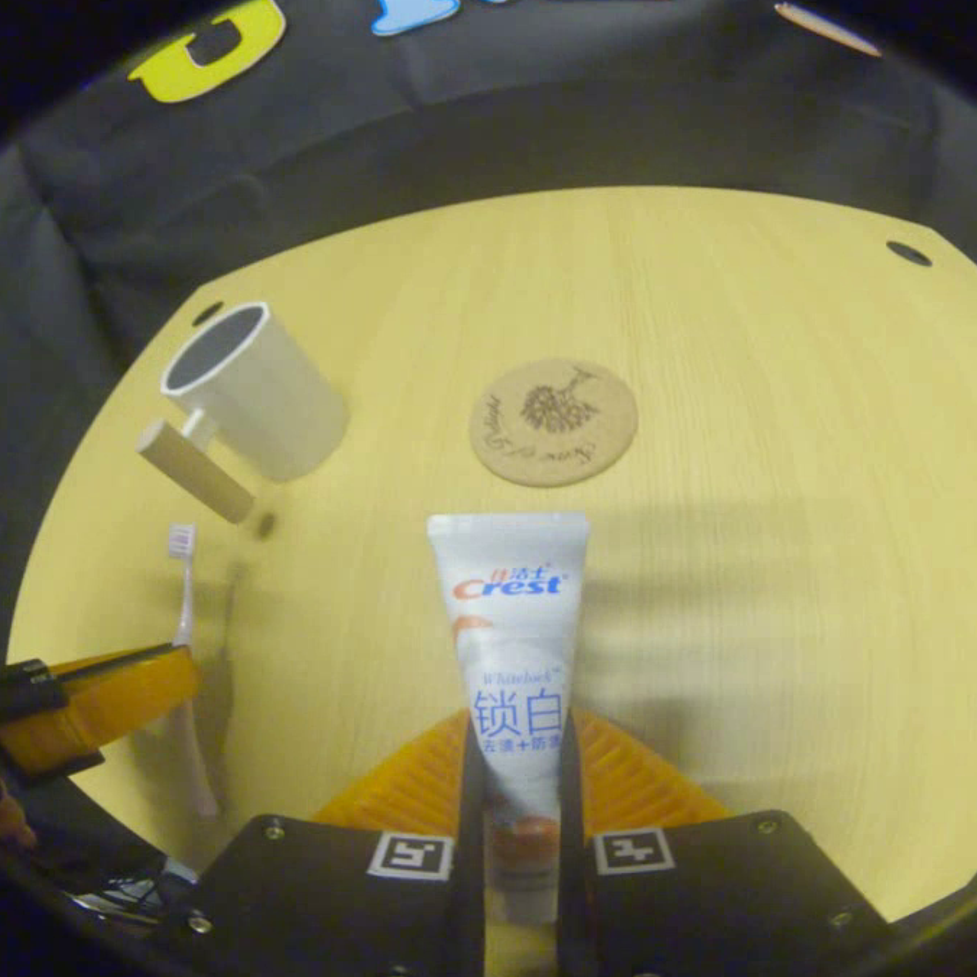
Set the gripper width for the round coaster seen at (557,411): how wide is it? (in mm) roughly 89 millimetres
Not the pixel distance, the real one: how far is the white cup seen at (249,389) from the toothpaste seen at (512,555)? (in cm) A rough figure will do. Roughly 18 centimetres in a straight line.
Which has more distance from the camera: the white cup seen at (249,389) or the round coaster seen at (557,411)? The round coaster, it's more distant.
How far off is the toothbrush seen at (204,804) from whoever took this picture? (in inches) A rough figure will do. Estimated at 6 inches.
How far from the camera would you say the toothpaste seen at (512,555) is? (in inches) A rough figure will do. Approximately 4 inches.
